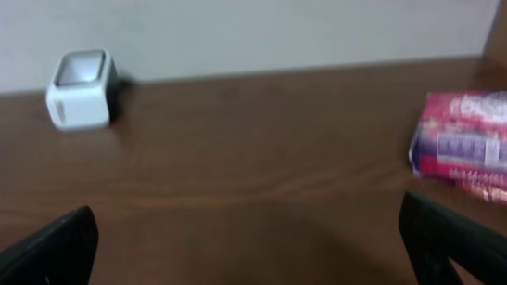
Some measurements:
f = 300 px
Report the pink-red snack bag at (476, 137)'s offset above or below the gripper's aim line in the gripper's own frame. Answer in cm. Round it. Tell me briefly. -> It's 7 cm down in the gripper's frame.
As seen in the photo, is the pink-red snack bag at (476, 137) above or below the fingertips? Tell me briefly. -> In the photo, the pink-red snack bag at (476, 137) is above the fingertips.
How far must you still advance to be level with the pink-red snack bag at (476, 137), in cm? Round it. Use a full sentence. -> The gripper's remaining advance to be level with the pink-red snack bag at (476, 137) is 19 cm.
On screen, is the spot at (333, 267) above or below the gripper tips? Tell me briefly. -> The spot at (333, 267) appears below the gripper tips in the photo.
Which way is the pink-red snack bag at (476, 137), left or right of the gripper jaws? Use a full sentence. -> The pink-red snack bag at (476, 137) is positioned to the gripper's right.
